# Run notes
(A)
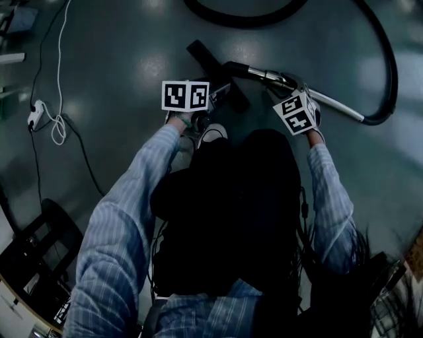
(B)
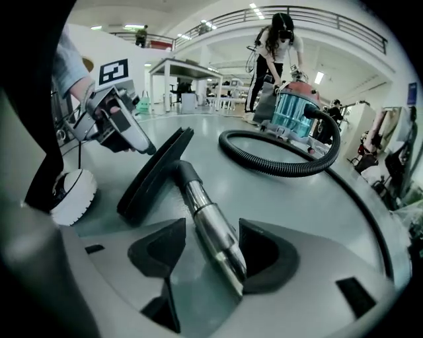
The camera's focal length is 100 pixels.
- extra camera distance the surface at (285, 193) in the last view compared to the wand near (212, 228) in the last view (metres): 0.097
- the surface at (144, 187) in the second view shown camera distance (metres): 0.141
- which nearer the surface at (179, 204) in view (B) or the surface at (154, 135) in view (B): surface at (179, 204) in view (B)
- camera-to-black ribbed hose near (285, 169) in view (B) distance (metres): 0.217
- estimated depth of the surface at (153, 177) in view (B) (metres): 0.158
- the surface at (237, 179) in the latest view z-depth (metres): 0.238
